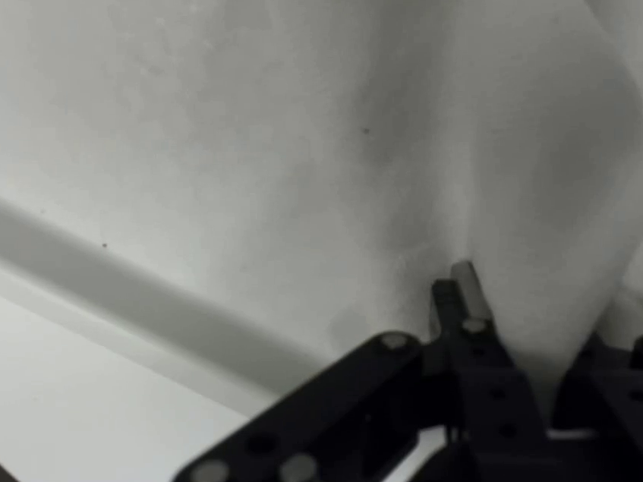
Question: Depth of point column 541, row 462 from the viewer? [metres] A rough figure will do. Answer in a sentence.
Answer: Looking through the camera, point column 541, row 462 is about 0.08 metres away.

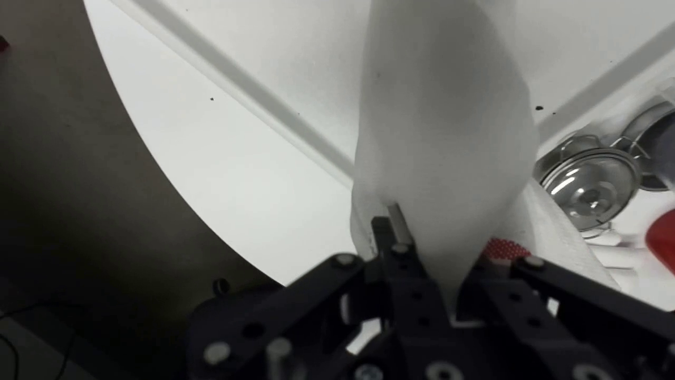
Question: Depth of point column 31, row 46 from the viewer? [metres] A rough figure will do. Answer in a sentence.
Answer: Looking through the camera, point column 31, row 46 is about 1.08 metres away.

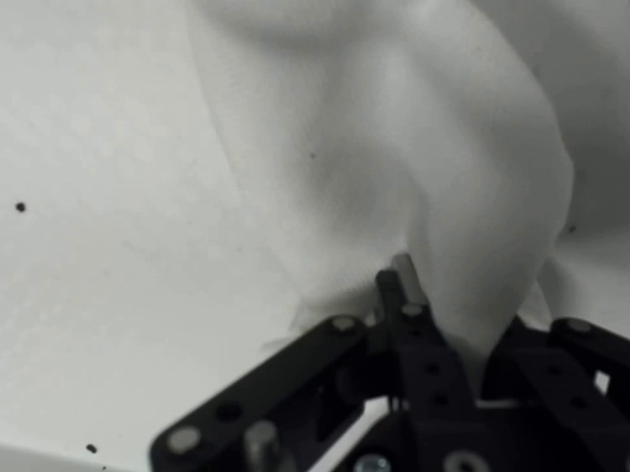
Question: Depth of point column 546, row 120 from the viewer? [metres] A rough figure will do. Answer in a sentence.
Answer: Looking through the camera, point column 546, row 120 is about 0.13 metres away.

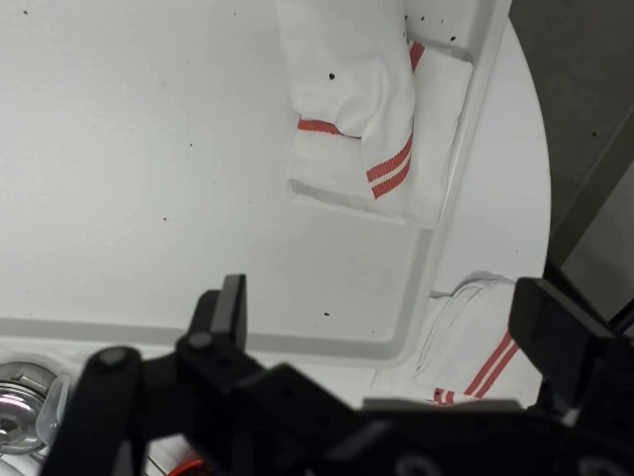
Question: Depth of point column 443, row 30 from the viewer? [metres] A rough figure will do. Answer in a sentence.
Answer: Looking through the camera, point column 443, row 30 is about 0.39 metres away.

